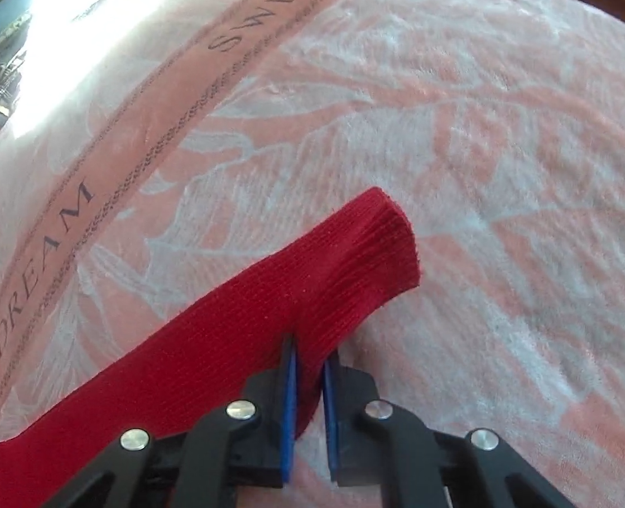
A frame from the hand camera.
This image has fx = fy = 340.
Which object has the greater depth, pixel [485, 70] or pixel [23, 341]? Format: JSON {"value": "pixel [23, 341]"}
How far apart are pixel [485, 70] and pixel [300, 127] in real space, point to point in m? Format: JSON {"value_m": 0.119}
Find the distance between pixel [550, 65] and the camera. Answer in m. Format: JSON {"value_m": 0.153}
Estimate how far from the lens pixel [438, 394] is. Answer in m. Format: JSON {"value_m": 0.112}
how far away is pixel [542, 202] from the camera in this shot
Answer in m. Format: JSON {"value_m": 0.126}
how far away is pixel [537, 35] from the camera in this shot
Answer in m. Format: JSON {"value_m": 0.166}
